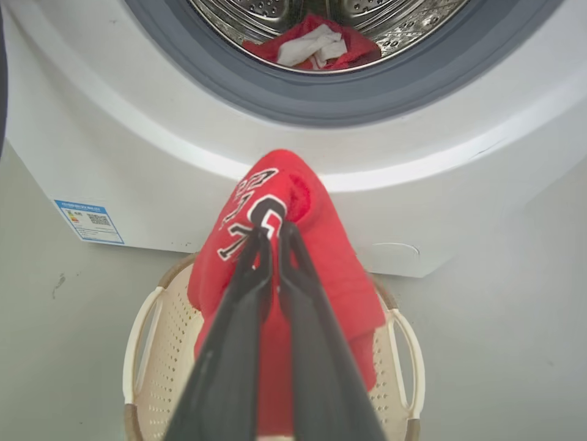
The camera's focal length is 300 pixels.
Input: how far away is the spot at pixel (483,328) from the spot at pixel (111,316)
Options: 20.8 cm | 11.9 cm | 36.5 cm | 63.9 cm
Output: 63.9 cm
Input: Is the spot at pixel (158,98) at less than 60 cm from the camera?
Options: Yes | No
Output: Yes
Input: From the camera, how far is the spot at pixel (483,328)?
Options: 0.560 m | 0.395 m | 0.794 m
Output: 0.560 m
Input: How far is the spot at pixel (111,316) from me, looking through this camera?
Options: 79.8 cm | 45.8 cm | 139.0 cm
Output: 45.8 cm
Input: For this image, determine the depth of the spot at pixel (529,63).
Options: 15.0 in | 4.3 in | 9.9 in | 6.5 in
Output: 9.9 in
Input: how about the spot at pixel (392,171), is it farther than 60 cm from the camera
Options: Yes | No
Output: No
